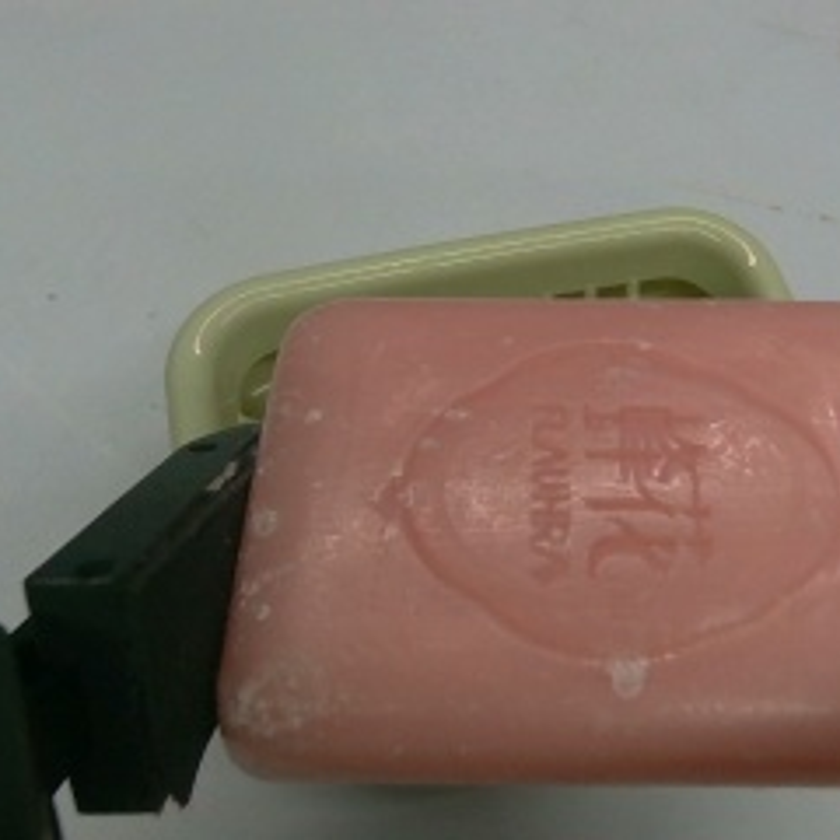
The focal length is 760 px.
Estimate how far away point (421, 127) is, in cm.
20.9
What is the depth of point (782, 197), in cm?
20.9
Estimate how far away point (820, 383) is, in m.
0.073
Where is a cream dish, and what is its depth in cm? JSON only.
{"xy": [474, 278], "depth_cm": 15.3}
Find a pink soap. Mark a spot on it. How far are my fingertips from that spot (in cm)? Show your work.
Where the fingertips would meet: pixel (583, 464), depth ≈ 11.2 cm
Pink soap: pixel (621, 540), depth ≈ 6.4 cm
Forward = object depth - fingertip depth = 6.4 - 11.2 = -4.8 cm
Right of the fingertips ≈ -0.1 cm
Down from the fingertips ≈ 0.4 cm
Straight-line distance = √(forward² + right² + down²) = √((-4.8)² + (-0.1)² + 0.4²) = 4.8 cm
